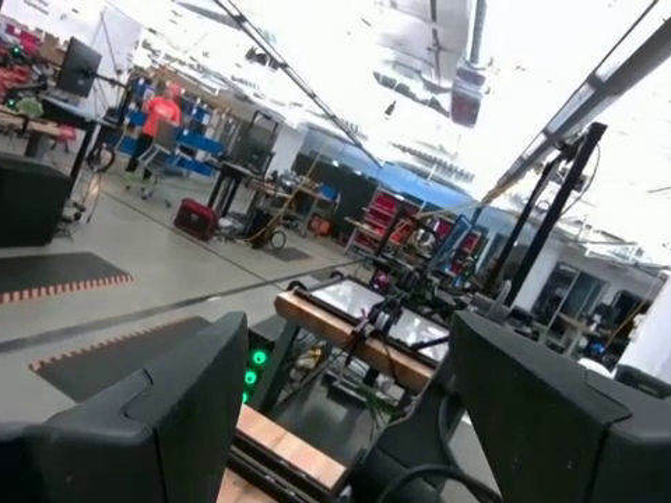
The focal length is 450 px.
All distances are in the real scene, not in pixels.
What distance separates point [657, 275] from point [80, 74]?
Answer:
about 6.05 m
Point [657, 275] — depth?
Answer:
about 4.98 m
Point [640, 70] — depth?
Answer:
about 2.47 m
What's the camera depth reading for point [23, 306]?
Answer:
about 2.48 m
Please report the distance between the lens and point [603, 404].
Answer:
about 0.07 m
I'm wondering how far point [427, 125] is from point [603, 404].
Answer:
about 5.98 m
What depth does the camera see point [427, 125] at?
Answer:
about 5.72 m
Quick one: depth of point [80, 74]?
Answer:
about 3.77 m
